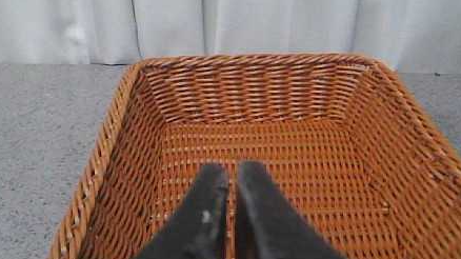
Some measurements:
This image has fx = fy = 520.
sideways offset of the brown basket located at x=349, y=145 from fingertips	10.9 cm right
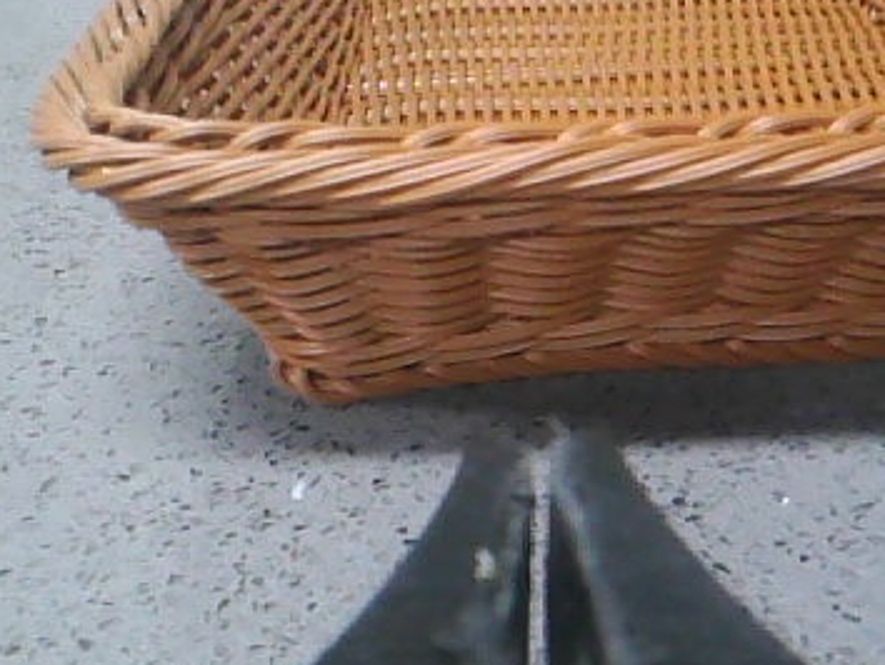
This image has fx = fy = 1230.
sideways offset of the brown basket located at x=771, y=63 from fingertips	7.5 cm right
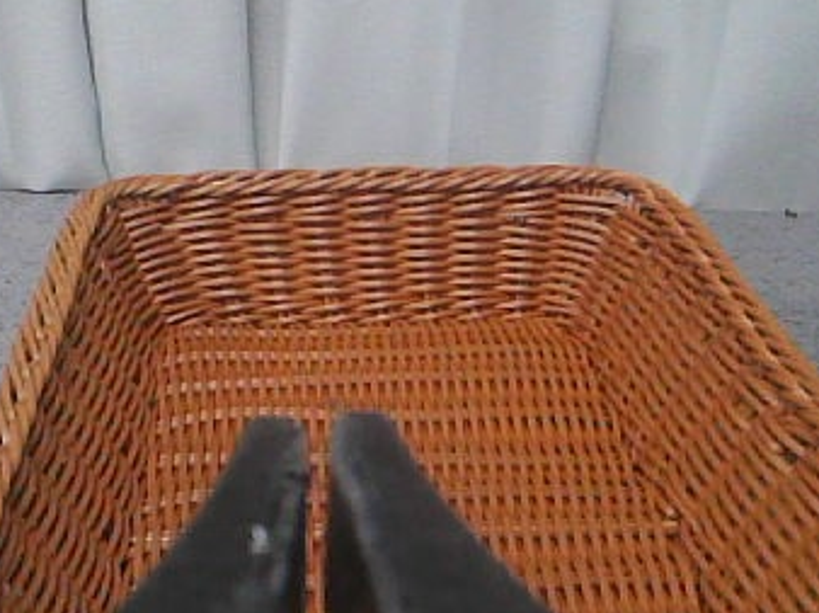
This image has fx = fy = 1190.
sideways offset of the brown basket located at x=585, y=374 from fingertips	10.8 cm right
